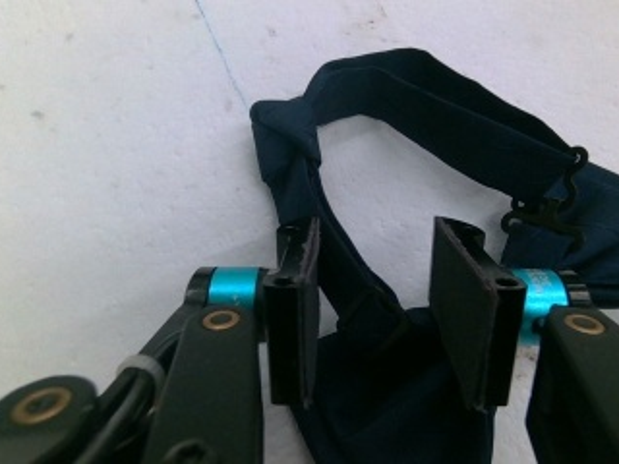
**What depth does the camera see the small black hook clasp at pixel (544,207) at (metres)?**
0.096 m.

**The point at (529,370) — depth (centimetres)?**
9.9 cm.

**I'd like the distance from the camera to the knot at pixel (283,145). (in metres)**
0.108 m.

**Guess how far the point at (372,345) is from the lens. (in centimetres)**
8.9 cm.

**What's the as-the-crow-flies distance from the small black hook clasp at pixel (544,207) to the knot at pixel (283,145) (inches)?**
2.6 in.

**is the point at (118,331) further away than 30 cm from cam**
No.

